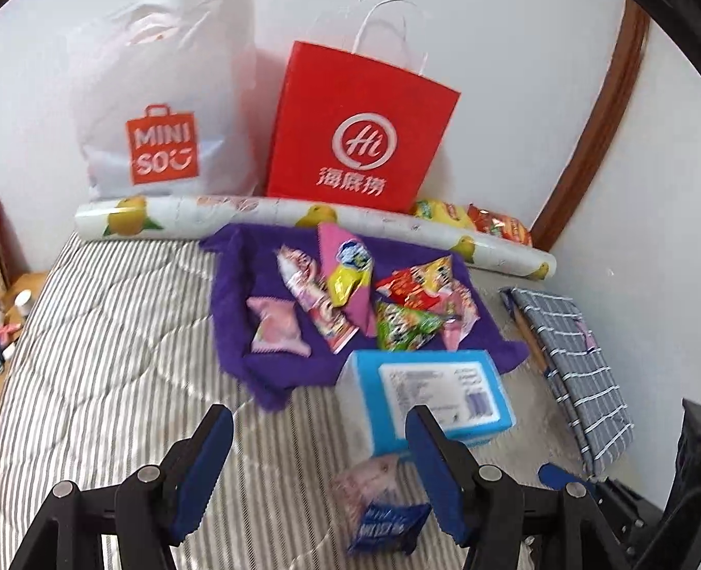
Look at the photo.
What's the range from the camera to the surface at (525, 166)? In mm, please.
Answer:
The surface at (525, 166) appears at a camera distance of 625 mm.
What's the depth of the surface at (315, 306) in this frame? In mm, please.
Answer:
From the lens, the surface at (315, 306) is about 320 mm away.
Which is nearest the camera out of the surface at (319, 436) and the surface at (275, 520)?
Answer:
In the depth comparison of the surface at (319, 436) and the surface at (275, 520), the closer one is the surface at (275, 520).
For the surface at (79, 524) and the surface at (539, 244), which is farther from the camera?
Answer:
Measured from the camera, the farther of the surface at (79, 524) and the surface at (539, 244) is the surface at (539, 244).
